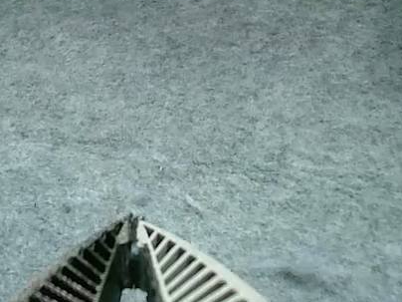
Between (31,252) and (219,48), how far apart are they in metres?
0.16

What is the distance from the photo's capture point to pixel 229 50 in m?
0.28

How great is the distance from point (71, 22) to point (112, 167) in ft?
0.42

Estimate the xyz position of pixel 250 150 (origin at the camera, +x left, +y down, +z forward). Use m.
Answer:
(-0.025, 0.000, 0.237)

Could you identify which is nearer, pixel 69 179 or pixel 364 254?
pixel 364 254

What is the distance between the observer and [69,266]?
4.05 inches

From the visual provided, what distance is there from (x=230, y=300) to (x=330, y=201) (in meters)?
0.14

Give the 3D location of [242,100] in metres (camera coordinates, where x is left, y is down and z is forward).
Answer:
(-0.023, -0.028, 0.256)

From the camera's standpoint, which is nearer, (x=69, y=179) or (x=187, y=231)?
(x=187, y=231)

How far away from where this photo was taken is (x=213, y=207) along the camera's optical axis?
0.22 m

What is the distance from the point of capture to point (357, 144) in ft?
0.77

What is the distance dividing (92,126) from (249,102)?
90 mm

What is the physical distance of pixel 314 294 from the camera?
0.19 metres

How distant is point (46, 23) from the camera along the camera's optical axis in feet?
1.01

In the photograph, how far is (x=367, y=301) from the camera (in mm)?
191

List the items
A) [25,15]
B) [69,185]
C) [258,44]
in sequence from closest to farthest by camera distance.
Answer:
[69,185], [258,44], [25,15]

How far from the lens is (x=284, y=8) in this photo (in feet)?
0.98

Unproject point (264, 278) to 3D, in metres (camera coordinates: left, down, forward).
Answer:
(-0.027, 0.056, 0.199)

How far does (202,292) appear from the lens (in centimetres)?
9.8

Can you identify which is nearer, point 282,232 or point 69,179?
point 282,232

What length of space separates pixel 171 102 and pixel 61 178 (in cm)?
7.6

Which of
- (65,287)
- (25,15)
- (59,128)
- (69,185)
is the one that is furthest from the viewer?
(25,15)

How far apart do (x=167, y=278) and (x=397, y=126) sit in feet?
0.58
